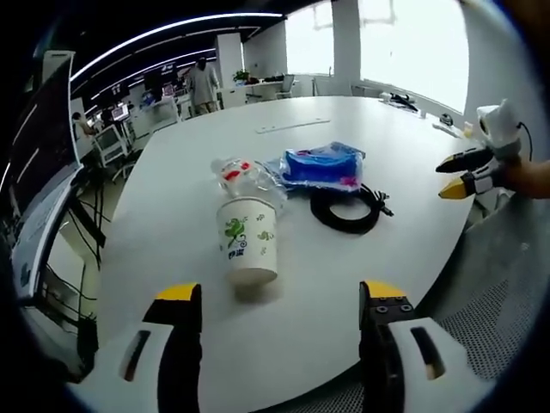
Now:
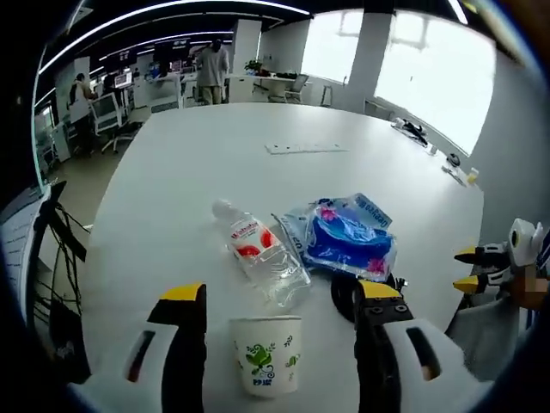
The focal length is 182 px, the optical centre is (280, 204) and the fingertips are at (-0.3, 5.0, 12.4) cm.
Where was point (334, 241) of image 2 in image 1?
[306, 166]
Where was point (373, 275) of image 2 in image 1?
[346, 187]
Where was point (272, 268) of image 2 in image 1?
[251, 182]
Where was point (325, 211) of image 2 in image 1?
[300, 154]
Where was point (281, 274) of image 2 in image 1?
[259, 187]
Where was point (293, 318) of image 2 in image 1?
[267, 204]
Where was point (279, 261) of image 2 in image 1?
[255, 176]
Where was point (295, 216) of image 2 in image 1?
[276, 162]
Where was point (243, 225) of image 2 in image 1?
[229, 163]
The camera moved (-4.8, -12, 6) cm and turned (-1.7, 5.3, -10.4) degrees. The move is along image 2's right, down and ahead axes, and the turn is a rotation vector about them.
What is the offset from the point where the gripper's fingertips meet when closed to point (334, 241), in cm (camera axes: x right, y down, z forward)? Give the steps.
Match in image 1: (306, 166)
Lens distortion: small
With the camera's turn undone = (306, 166) rotated by (1.7, -5.3, 10.4) degrees = (296, 165)
Disparity in y = 165 - 241 = -76 px
Pixels from centre = 165 - 204 = -39 px
Depth = (focal length * move down - pixels from centre * move ahead) / disparity = (182 * (-12) - (-39) * 6) / (-76) = (-2184 - (-234)) / (-76) = -1950 / (-76) = 25.7 cm
Right of the camera: about 8.0 cm
Down from the camera: about 5.4 cm
From the fingertips = (right, down, depth) - fingertips = (8.0, 5.4, 25.7) - (-0.3, 5.0, 12.4) = (8.3, 0.4, 13.3) cm
Between the fingers? no
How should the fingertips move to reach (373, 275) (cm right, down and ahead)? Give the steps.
Match in image 1: (346, 187)
Lens distortion: too large to triangulate
Estimated depth: about 22.0 cm
Right of the camera: about 13.2 cm
Down from the camera: about 10.1 cm
From the fingertips = (right, down, depth) - fingertips = (13.2, 10.1, 22.0) - (-0.3, 5.0, 12.4) = (13.5, 5.1, 9.6) cm
Between the fingers? no
